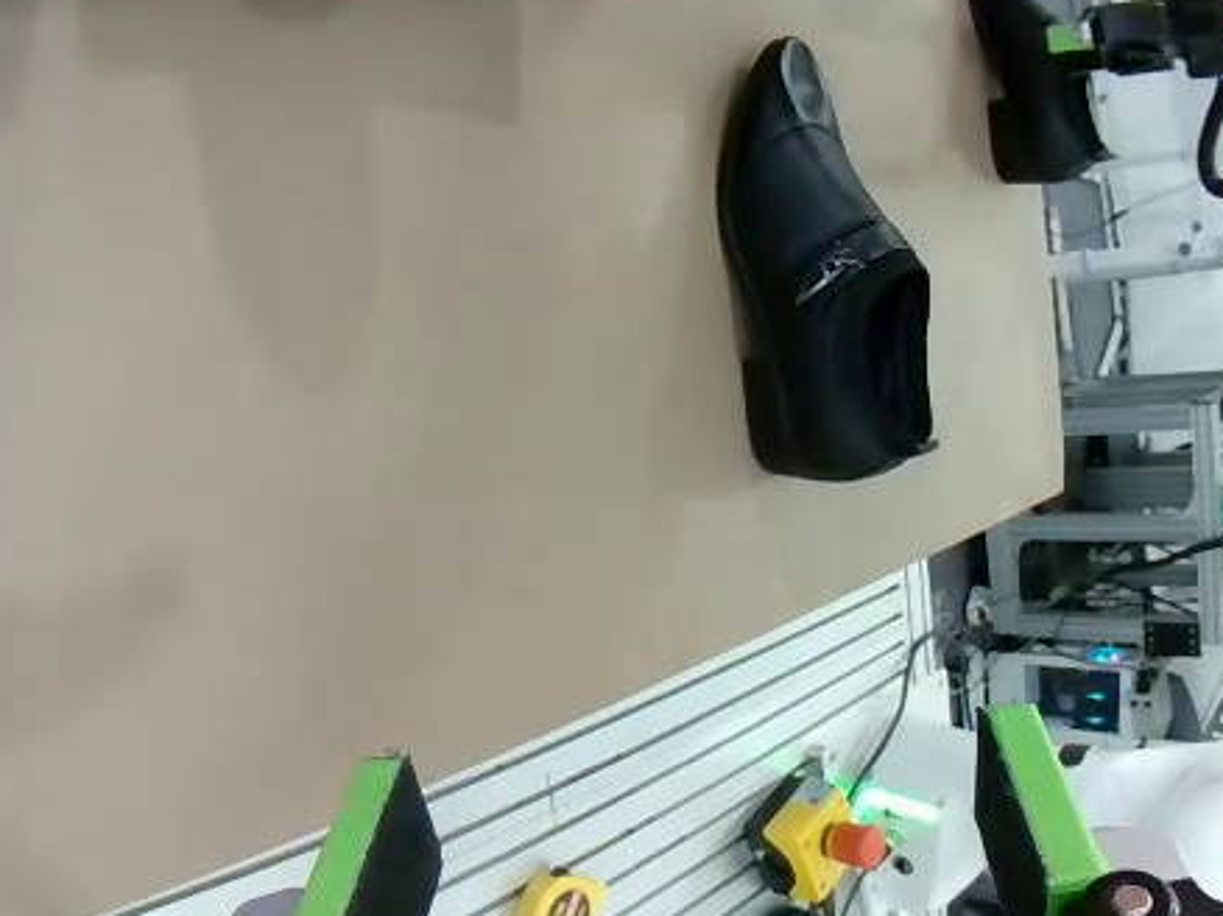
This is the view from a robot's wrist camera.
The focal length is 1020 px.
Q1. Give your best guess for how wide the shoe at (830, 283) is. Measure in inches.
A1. Best guess: 4.1 in.

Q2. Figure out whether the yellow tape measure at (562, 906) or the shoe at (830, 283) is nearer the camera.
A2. That's the shoe.

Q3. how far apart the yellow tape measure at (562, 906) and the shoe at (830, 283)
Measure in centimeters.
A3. About 43.9 cm.

